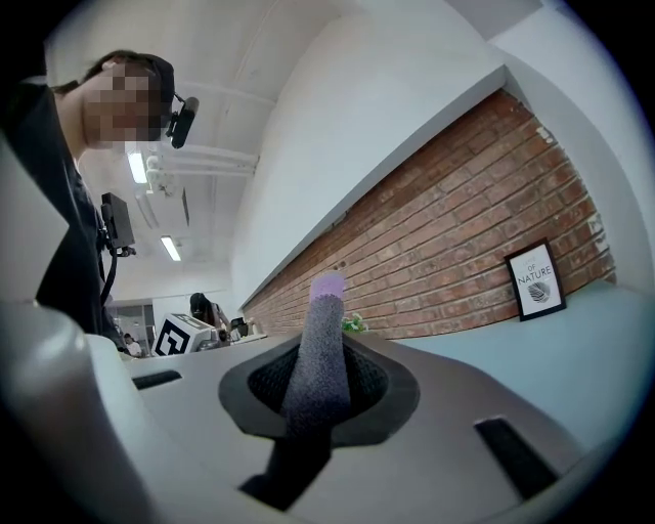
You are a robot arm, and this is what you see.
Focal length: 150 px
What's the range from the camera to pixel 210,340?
~179 mm
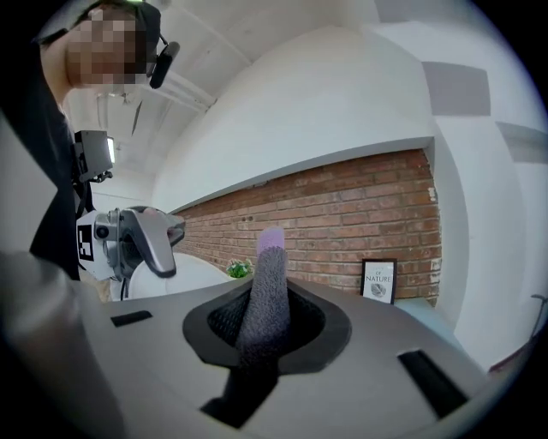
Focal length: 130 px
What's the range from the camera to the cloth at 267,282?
~75 mm
